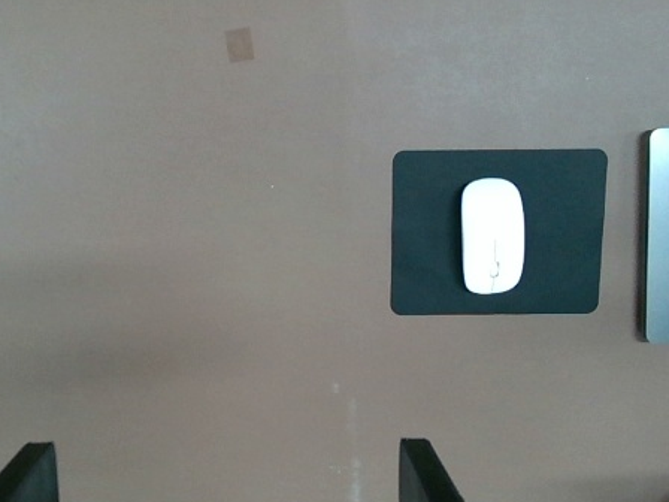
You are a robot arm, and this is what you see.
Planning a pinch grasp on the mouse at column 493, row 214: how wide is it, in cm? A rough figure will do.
6
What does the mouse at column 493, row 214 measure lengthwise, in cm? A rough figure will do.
11
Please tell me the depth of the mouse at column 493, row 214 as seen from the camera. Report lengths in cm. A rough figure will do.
55
